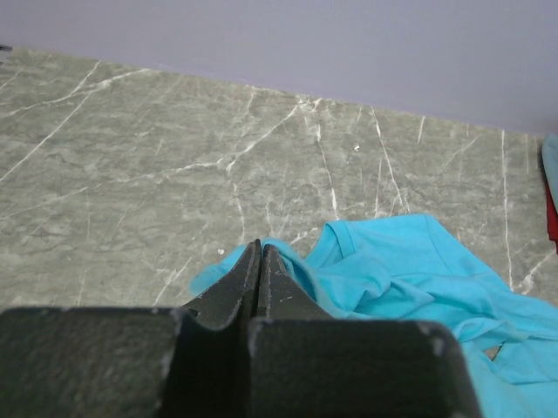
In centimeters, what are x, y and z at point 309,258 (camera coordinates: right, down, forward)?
(3.7, 5.6, 40.7)

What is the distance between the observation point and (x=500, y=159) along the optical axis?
54.8 centimetres

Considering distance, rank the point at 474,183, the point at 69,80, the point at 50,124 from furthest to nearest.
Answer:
the point at 474,183, the point at 69,80, the point at 50,124

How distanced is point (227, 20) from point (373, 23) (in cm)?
18.8

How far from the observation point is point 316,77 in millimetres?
507

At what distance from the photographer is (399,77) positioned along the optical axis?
50.3cm

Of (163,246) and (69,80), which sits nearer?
(163,246)

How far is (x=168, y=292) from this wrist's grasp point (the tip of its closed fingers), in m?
0.25

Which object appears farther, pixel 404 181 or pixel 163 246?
pixel 404 181

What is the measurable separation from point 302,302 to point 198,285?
30.6 centimetres

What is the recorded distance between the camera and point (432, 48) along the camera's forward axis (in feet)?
1.51

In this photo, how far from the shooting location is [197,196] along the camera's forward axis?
0.42 metres

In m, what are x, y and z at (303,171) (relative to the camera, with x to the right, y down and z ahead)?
(0.035, -0.055, 0.466)

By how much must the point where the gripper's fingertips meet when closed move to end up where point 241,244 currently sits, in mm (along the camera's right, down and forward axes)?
(-37, 21, 253)

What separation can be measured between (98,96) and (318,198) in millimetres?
330

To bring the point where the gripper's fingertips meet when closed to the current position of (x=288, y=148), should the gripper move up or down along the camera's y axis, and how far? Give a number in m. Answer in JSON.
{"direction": "up", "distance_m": 0.106}

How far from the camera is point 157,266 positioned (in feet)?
1.22

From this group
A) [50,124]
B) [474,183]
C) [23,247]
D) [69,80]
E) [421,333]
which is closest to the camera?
[421,333]

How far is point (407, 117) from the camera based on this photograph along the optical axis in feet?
1.81

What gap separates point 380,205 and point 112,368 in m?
0.46

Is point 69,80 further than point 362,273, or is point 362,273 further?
point 69,80

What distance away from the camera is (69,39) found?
469 mm

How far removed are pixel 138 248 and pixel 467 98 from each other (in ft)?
1.73

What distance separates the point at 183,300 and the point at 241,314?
0.31 m

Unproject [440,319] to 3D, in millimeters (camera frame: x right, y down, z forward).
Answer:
(185, 123, 385)

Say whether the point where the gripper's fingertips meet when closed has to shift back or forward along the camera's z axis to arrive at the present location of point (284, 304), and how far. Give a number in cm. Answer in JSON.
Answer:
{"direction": "back", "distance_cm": 6.6}

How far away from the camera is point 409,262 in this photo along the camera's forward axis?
16.75 inches
